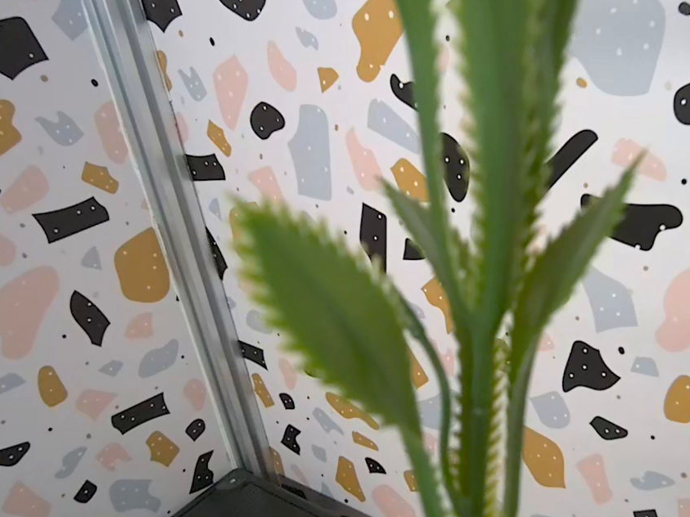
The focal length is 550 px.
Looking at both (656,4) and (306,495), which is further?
(306,495)

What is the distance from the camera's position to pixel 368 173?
43.6cm

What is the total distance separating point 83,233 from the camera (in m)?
0.552

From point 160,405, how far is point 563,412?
1.372ft

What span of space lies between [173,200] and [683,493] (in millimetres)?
502

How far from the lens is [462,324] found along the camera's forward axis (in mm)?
86

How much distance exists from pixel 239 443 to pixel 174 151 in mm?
307

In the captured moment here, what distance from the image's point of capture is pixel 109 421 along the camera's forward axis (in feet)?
1.900

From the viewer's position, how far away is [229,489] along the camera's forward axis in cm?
63.4

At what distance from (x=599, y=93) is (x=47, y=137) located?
1.428 ft

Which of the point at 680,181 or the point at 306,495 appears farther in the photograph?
the point at 306,495

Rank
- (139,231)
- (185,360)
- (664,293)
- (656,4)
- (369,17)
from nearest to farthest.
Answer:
(656,4) → (664,293) → (369,17) → (139,231) → (185,360)

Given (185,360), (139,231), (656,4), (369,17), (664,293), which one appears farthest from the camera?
(185,360)

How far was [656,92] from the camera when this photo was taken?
0.283 m

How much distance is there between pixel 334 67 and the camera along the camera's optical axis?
427mm

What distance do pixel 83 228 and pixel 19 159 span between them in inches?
2.56

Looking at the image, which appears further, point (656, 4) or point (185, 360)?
point (185, 360)

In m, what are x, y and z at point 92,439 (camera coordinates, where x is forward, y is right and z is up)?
(0.570, -0.230, -0.164)

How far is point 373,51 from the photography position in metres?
0.399

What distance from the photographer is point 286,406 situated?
623 millimetres

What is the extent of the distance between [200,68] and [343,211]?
0.547ft

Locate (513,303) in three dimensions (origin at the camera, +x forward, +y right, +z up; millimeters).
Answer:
(83, 27, -6)

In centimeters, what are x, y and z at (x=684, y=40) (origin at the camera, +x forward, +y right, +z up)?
(26.7, 17.3, 10.5)
